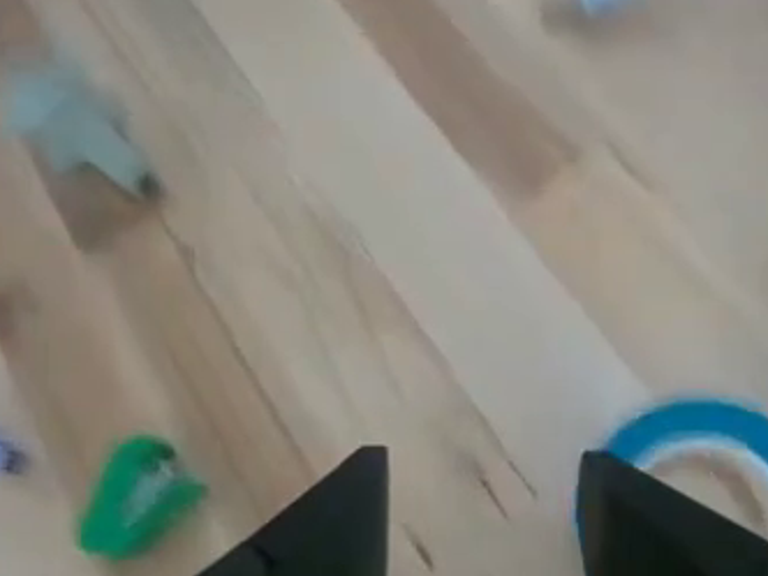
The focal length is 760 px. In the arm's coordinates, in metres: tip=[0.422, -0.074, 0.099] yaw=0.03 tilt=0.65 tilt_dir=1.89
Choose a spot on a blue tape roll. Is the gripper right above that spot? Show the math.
Blue tape roll: pixel (709, 424)
Spot straight below the gripper: (539, 516)
Offset right in the image ~ 0.046 m
Offset up in the image ~ 0.022 m
Image right, in the arm's axes = (cos(yaw), sin(yaw)) = (cos(0.03), sin(0.03)) = (1.000, 0.030)
Image up, in the arm's axes = (-sin(yaw), cos(yaw)) = (-0.030, 1.000)
Move = offset right * image right + offset up * image up = 0.046 * (1.000, 0.030) + 0.022 * (-0.030, 1.000) = (0.045, 0.023) m
New position = tip + move = (0.422, -0.074) + (0.045, 0.023) = (0.467, -0.051) m
Distance to move = sqrt(0.045**2 + 0.023**2) = 0.051 m
Lined up (within 0.02 m)? 0.051 >= 0.02, so no
